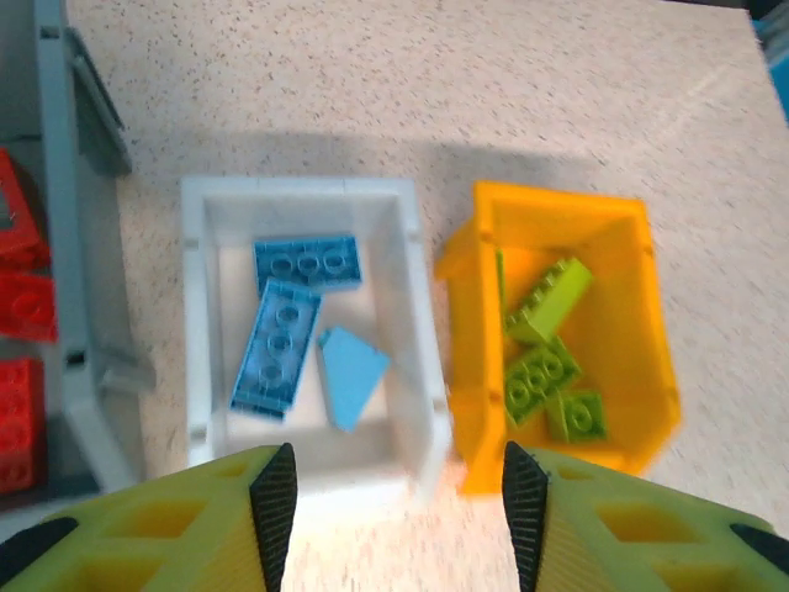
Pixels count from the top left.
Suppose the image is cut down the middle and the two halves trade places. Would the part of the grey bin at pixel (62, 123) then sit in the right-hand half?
yes
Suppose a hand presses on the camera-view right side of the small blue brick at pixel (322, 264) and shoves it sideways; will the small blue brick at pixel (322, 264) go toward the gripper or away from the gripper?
away from the gripper
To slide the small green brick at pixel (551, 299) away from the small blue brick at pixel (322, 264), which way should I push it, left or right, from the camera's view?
right
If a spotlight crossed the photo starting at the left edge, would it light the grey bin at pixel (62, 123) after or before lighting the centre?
before
